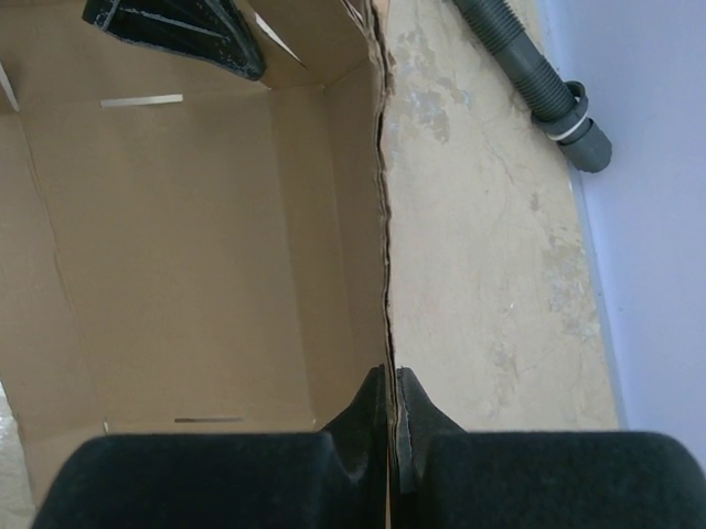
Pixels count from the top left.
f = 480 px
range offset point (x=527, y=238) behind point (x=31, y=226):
21 cm
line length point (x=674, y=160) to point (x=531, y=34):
24 cm
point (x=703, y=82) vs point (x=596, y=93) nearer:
Point (x=703, y=82)
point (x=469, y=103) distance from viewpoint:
56 cm
